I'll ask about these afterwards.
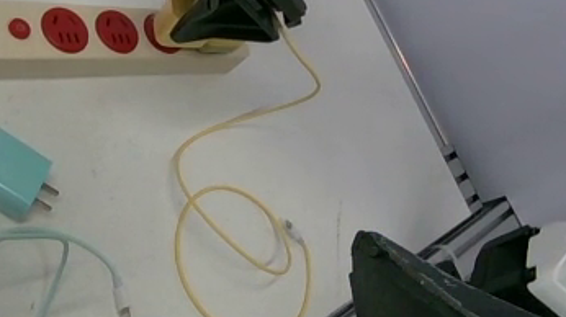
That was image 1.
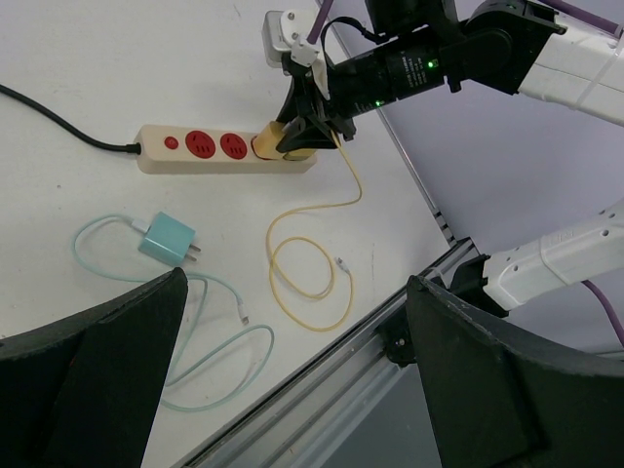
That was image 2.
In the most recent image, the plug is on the left.
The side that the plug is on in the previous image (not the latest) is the left.
